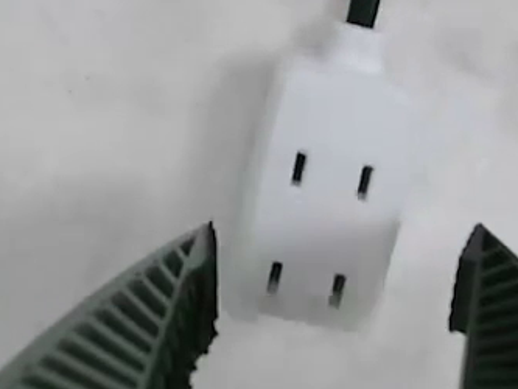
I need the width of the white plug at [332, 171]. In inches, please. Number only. 1.2
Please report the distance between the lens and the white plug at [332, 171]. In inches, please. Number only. 5.3
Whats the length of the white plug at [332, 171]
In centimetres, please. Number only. 5.9
